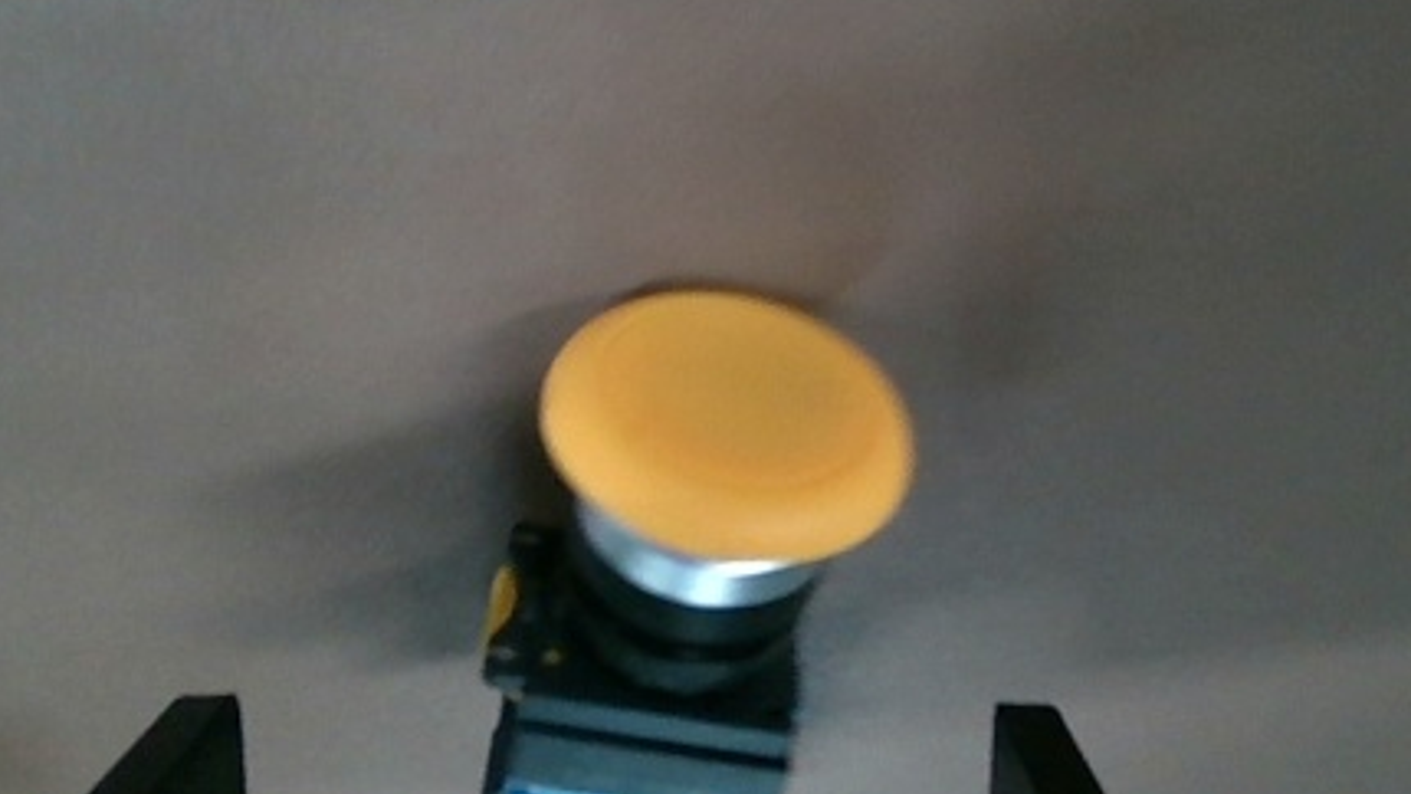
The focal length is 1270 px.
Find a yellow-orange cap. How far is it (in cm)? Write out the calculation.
Pixel: (720, 421)
Edges: (543, 426), (907, 426)
Apparent size = 907 - 543 = 364 px
Physical size ≈ 3.8 cm
Distance = focal length · physical size / apparent size = 1270 · 3.8 / 364 = 13.3 cm
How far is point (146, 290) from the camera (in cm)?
14.5
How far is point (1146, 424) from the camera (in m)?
0.154
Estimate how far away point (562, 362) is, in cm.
13.5
